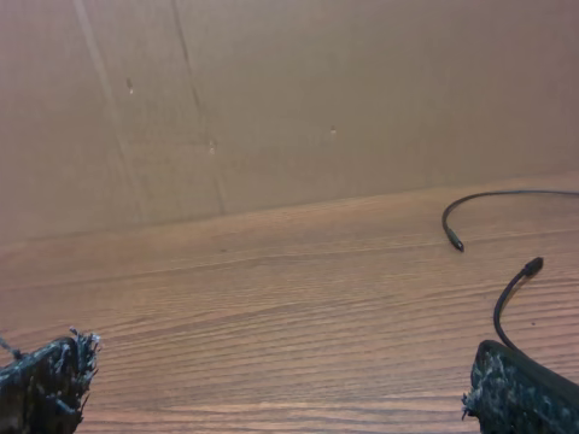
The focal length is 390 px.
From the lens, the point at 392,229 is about fifty-two centimetres away.
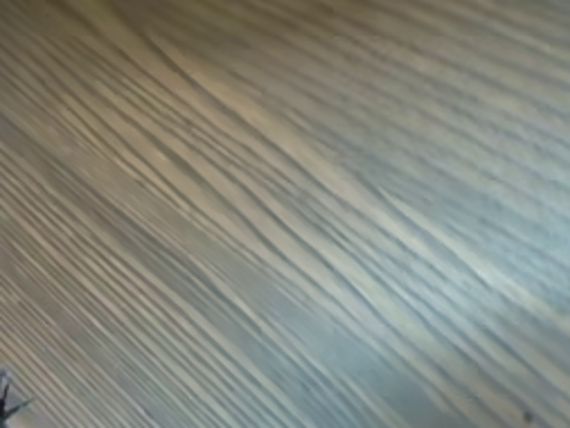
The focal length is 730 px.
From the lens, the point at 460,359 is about twenty-eight centimetres away.
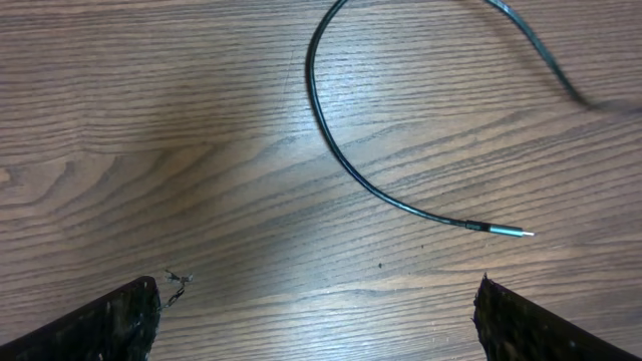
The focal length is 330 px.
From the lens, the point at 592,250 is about twenty-eight centimetres away.
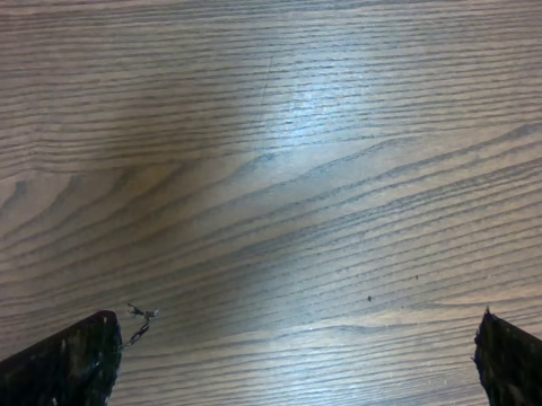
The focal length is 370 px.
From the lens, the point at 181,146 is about twenty-three centimetres away.
